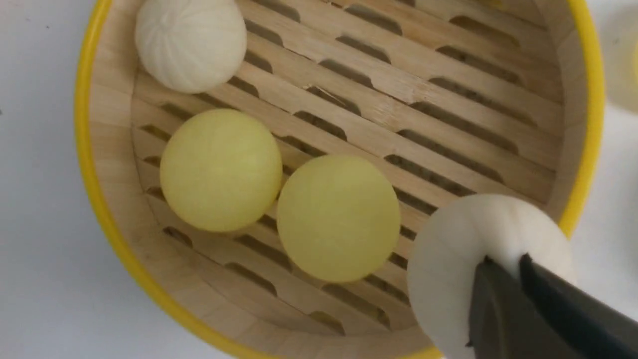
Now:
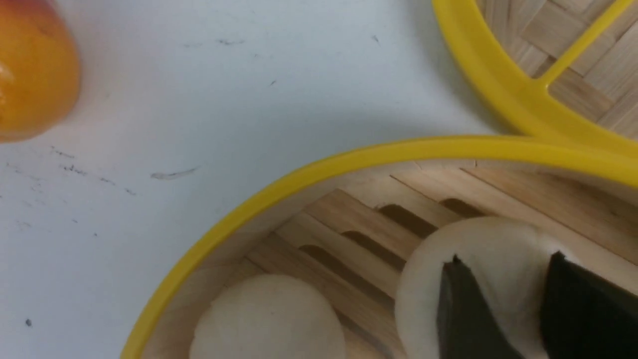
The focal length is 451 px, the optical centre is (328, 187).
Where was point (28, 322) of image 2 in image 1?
out of view
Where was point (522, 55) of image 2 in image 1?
out of view
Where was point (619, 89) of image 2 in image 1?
out of view
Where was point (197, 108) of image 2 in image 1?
out of view
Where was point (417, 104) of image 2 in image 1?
out of view
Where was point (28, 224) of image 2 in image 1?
out of view
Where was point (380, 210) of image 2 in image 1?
out of view
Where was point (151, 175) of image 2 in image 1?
out of view
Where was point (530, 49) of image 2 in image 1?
out of view
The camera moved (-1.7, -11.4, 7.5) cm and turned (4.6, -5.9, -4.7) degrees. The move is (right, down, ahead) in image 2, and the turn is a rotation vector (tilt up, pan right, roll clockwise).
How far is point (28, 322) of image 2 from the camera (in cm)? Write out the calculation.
Match in image 1: out of view, so can't triangulate
Depth ≈ 24.5 cm
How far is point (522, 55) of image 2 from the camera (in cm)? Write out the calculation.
Match in image 1: out of view, so can't triangulate
Depth ≈ 15.6 cm
